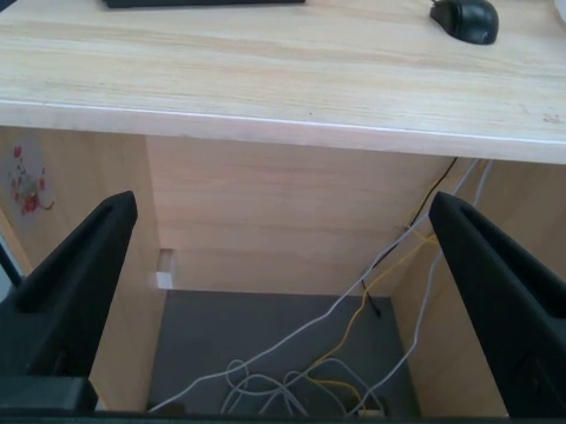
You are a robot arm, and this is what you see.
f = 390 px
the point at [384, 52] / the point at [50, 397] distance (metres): 0.383
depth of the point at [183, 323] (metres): 1.095
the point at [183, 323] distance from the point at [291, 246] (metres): 0.387
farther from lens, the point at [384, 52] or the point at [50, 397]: point at [384, 52]
